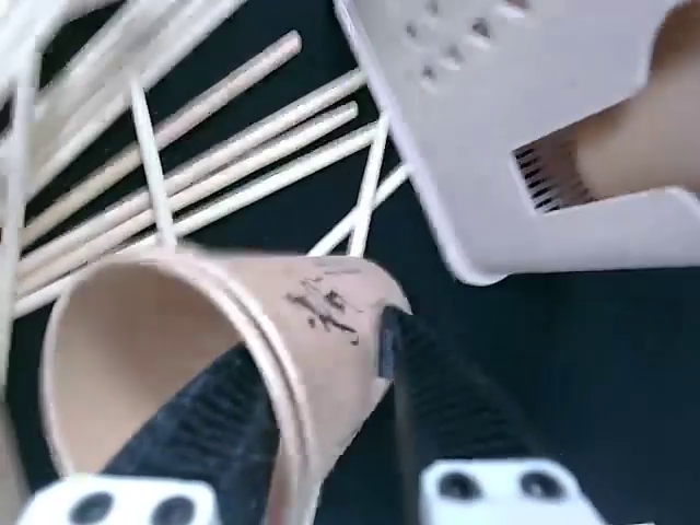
Could you estimate how far the basket at (x=515, y=98) is from the camera? Answer in a sentence.
=> Seen from the camera, the basket at (x=515, y=98) lies at a depth of 156 mm.
Could you estimate how far the spot at (x=191, y=148) is from the camera? Answer in a sentence.
=> Seen from the camera, the spot at (x=191, y=148) lies at a depth of 199 mm.
Could you estimate how far the spot at (x=214, y=370) is from the camera? Answer in a sentence.
=> Seen from the camera, the spot at (x=214, y=370) lies at a depth of 107 mm.
Could you estimate how far the spot at (x=531, y=401) is from the camera? Answer in a sentence.
=> Seen from the camera, the spot at (x=531, y=401) lies at a depth of 228 mm.
Could you estimate how far the spot at (x=445, y=435) is from the camera? Answer in a sentence.
=> Seen from the camera, the spot at (x=445, y=435) lies at a depth of 89 mm.
Could you estimate how far the spot at (x=584, y=357) is from the camera? Answer in a sentence.
=> Seen from the camera, the spot at (x=584, y=357) lies at a depth of 236 mm.
I need to know: is the spot at (x=28, y=233) nearer the camera than the spot at (x=205, y=416) is?
=> no
If you stretched a string from the basket at (x=515, y=98) straight to the spot at (x=205, y=416), how long would it be? Answer in a sentence.
=> In the real scene, the basket at (x=515, y=98) and the spot at (x=205, y=416) are separated by 128 mm, point to point.
